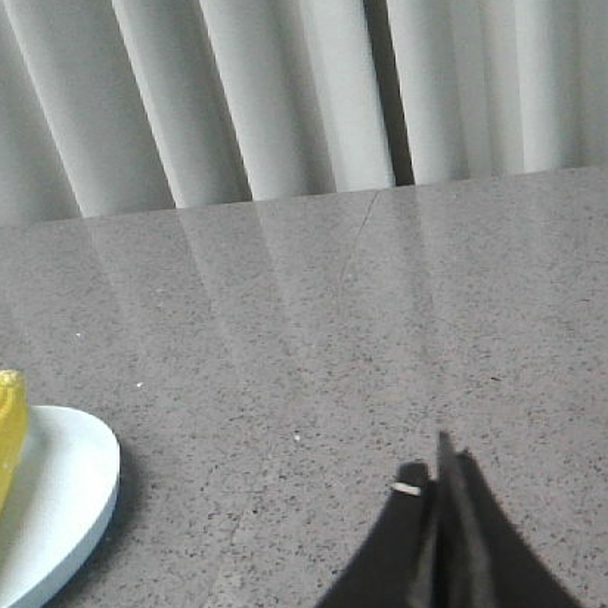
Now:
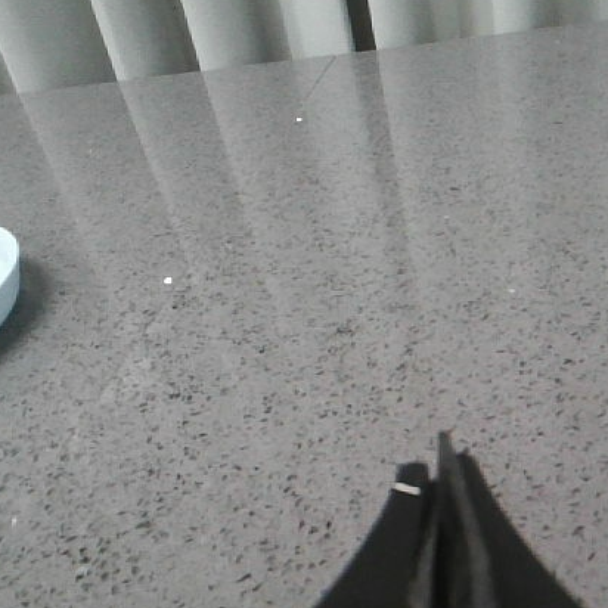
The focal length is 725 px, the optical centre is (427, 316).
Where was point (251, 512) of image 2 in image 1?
out of view
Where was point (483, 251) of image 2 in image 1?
[524, 463]
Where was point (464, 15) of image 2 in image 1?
[496, 154]
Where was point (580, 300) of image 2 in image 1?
out of view
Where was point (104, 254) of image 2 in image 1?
[186, 439]
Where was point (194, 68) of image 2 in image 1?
[247, 198]
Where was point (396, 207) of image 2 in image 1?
[444, 399]
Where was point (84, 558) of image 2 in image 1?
out of view
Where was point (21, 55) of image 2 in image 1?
[88, 183]
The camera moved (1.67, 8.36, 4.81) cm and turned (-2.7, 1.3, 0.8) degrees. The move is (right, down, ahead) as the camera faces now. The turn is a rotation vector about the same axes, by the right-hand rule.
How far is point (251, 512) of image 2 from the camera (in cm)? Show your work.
In image 1: out of view, so can't triangulate
Depth ≈ 20.3 cm
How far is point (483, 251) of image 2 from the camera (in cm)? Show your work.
In image 1: (524, 463)
Lens distortion: small
With the camera's turn undone = (524, 463) rotated by (2.7, -1.3, -0.8) degrees = (508, 426)
Disparity in y = 426 − 251 = 175 px
Pixels from centre = 426 − 316 = 110 px
Depth = (focal length × move down − pixels from centre × move ahead) / disparity = (725 × 8.36 − 110 × 4.81) / 175 = (6061 − 529.1) / 175 = 5531.9 / 175 = 31.6 cm
